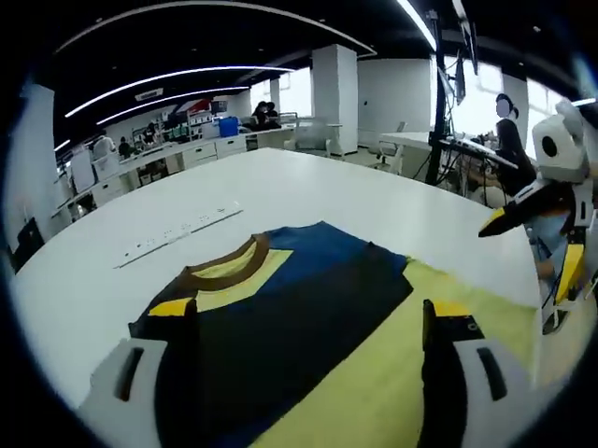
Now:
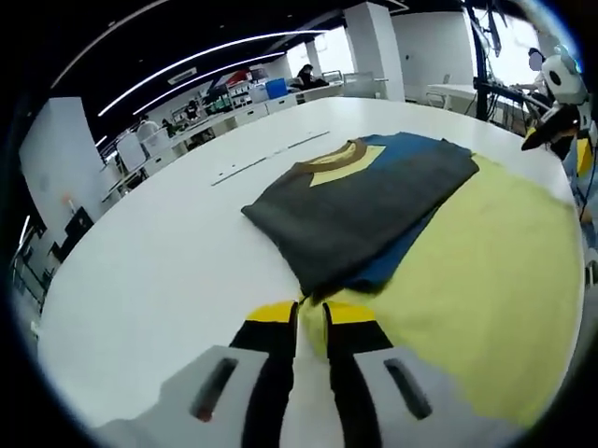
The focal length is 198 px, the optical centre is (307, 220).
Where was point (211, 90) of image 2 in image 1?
[172, 115]
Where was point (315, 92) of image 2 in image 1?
[266, 135]
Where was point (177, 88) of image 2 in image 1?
[142, 105]
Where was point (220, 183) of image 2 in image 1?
[121, 268]
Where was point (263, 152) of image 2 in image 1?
[169, 231]
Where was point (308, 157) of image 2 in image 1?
[204, 256]
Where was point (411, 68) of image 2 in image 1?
[368, 114]
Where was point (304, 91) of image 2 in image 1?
[255, 132]
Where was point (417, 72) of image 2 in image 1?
[373, 118]
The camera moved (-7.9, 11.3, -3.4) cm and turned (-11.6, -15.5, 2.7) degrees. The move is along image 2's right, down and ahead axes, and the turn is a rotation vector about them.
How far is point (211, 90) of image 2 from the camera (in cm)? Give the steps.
Same point in image 1: (172, 115)
Lens distortion: too large to triangulate
Depth ≈ 434.4 cm
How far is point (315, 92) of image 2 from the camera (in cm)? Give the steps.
Same point in image 1: (266, 135)
Lens distortion: too large to triangulate
Depth ≈ 267.2 cm
